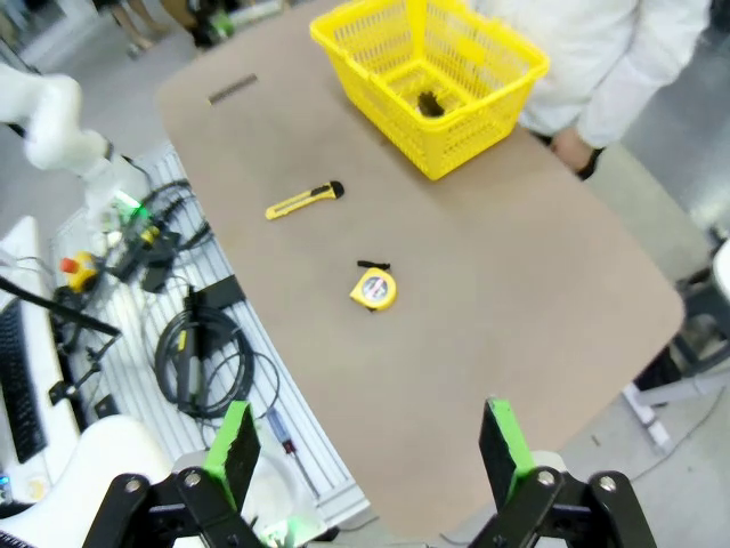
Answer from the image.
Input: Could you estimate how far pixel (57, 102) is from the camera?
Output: About 60.6 centimetres
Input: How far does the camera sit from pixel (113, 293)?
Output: About 88.5 centimetres
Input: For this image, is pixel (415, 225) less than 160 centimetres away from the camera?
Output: Yes
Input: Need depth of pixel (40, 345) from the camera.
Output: About 79.1 centimetres
